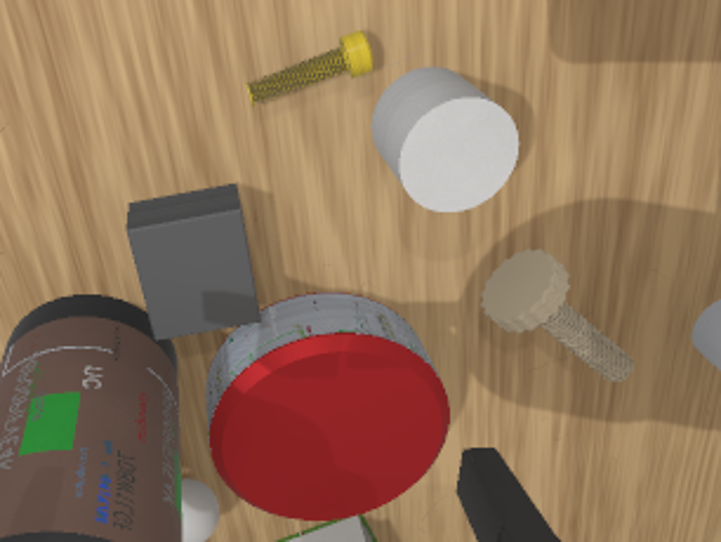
Prompt: What's the distance to the bolt at pixel <319, 69> from the camera position?
A: 224 mm
B: 115 mm
C: 59 mm
D: 30 mm
Response: A

Prompt: Quick one: depth of the can at pixel <323, 408>?
A: 253 mm
B: 163 mm
Response: A

Prompt: Measure the straight-line distance from the bolt at pixel <319, 69> to the surface at <340, 196>.
A: 11 mm
B: 5 mm
C: 47 mm
D: 23 mm
Response: C

Prompt: If I drew a straight line from the can at pixel <323, 408> to the surface at <288, 140>, how long would it be?
A: 89 mm
B: 43 mm
Response: A

Prompt: How far does the camera sit from the surface at <288, 140>?
A: 369 mm
B: 242 mm
Response: B

Prompt: How far does the cylinder at pixel <444, 140> lie from the point of view of this shot?
A: 122 mm
B: 218 mm
C: 388 mm
D: 69 mm
Response: B

Prompt: How far is the block at pixel <194, 262> from me, looking through this camera?
A: 231 mm
B: 1099 mm
C: 504 mm
D: 2400 mm
Response: A

